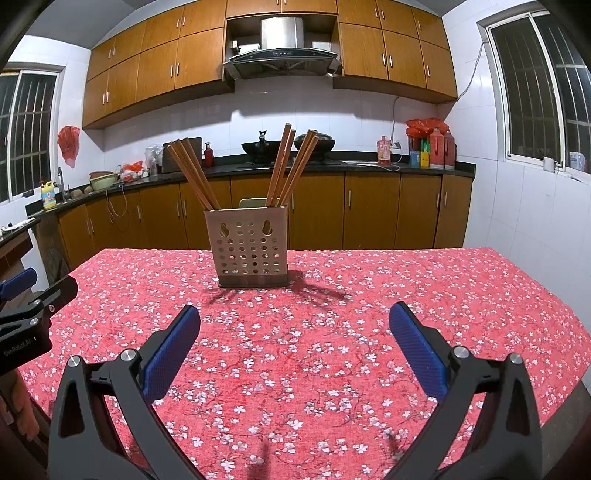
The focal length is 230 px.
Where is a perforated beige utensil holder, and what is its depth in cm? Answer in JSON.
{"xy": [247, 239], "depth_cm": 36.2}
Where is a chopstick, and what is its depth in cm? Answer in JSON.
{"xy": [185, 142], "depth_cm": 27.6}
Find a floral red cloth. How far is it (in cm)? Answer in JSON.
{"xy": [300, 374], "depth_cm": 22.4}
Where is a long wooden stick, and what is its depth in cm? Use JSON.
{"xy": [191, 179], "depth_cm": 30.1}
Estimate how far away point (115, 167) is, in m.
1.851
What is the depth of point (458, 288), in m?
0.351
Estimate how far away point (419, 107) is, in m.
1.758
